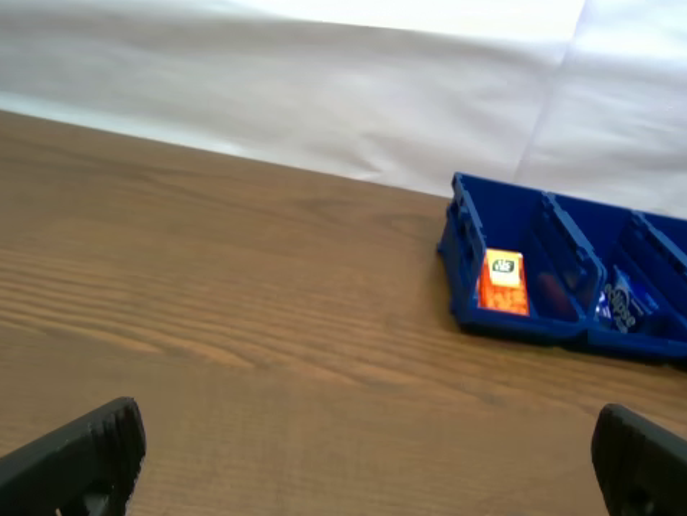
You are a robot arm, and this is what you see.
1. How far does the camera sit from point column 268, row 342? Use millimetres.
Around 344 mm.
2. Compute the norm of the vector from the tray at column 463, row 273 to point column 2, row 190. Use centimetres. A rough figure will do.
roughly 44 cm
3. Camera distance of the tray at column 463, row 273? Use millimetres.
396 mm.
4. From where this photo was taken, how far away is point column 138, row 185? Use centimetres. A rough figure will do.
50 cm from the camera.
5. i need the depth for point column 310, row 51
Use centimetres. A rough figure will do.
Depth: 53 cm.
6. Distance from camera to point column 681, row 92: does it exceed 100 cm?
no
